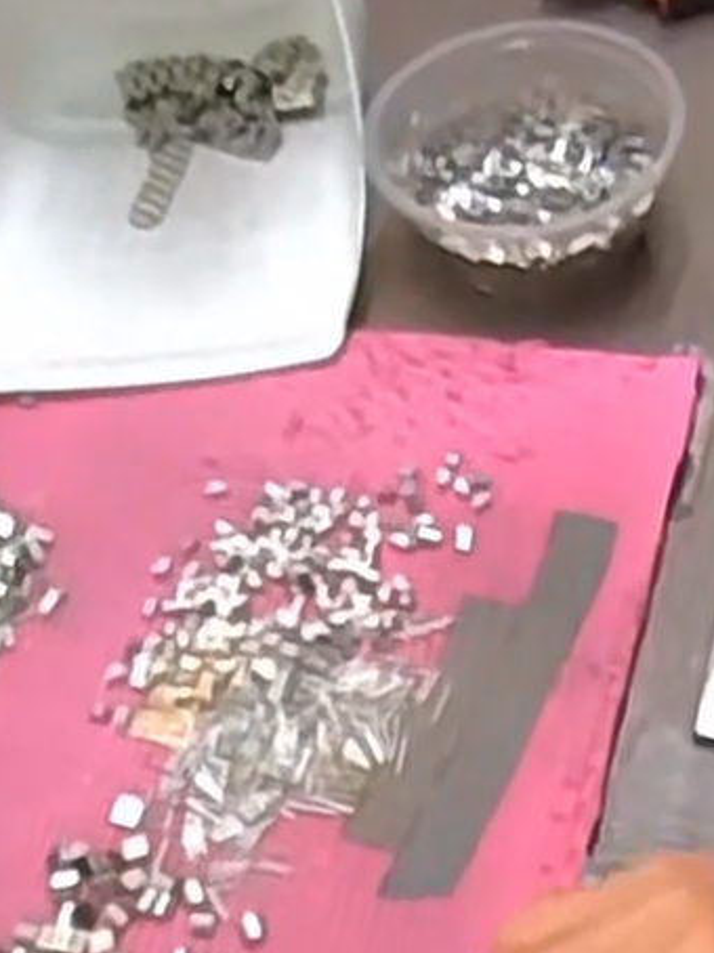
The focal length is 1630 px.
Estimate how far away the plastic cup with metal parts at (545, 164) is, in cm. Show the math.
Edges: (365, 129), (684, 129)
Actual size ≈ 11.1 cm
Size in pixels = 684 - 365 = 319 px
Depth = focal length * actual size / size in pixels = 1630 * 11.1 / 319 = 56.7 cm
